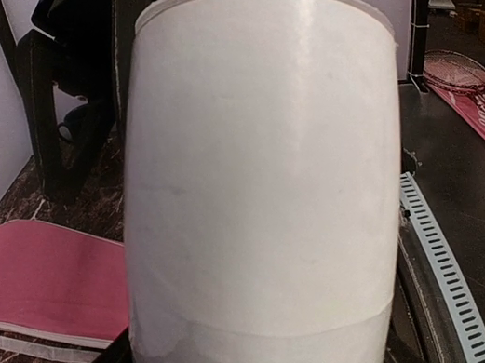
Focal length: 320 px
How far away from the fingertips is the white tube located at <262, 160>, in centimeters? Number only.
7.2
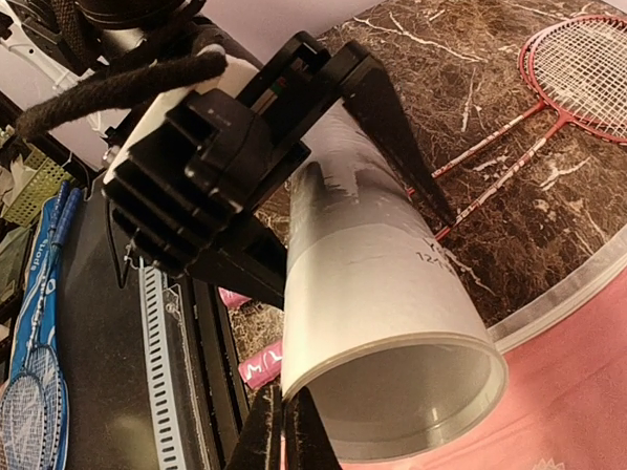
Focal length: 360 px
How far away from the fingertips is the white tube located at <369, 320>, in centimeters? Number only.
3.5
